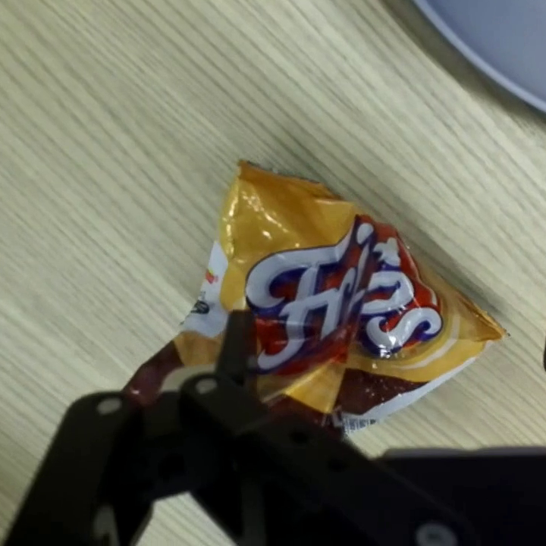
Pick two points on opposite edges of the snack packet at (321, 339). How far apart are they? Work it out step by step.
True span: about 8.2 cm
Opposite edges: (203, 279), (426, 392)
Span in pixels = sqrt((426 - 203)^2 + (392 - 279)^2) = 250 px
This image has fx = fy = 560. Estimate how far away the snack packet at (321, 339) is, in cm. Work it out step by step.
Distance = focal length * true span / span in pixels = 560 * 8.2 / 250 = 18.4 cm
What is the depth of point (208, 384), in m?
0.116
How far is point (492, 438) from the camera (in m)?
0.228
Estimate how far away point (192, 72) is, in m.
0.194
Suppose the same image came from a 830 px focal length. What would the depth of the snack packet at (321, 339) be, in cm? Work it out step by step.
Distance = focal length * true span / span in pixels = 830 * 8.2 / 250 = 27.2 cm
